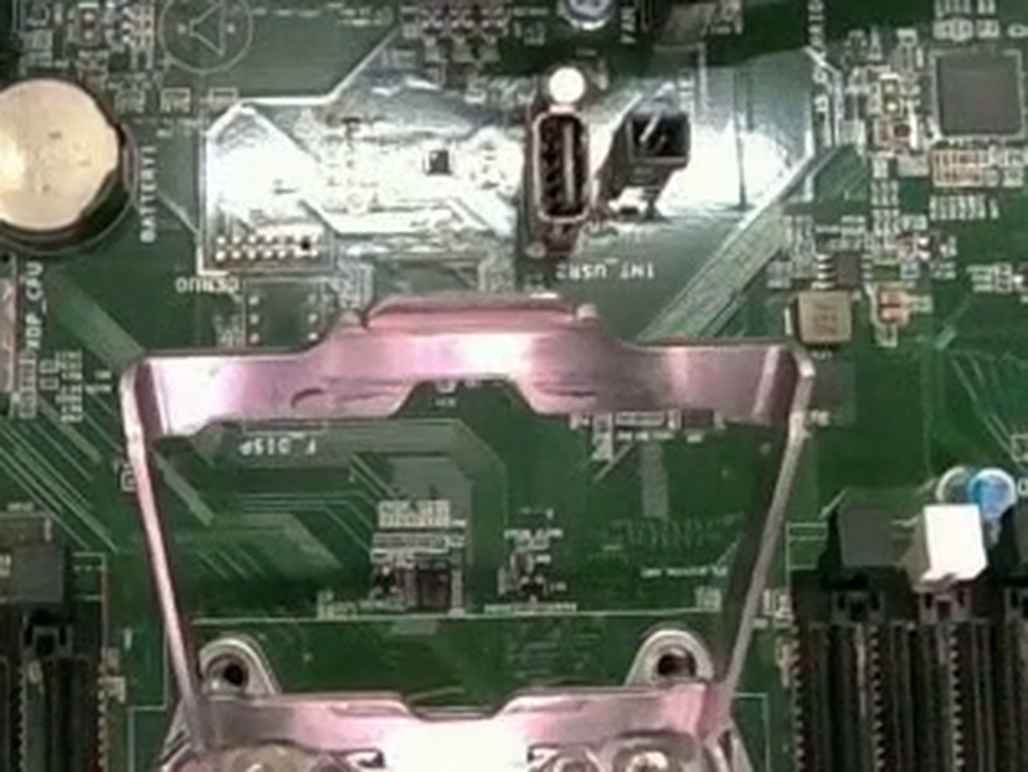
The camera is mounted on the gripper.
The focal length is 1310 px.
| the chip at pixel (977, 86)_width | 12 mm |
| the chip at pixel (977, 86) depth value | 171 mm |
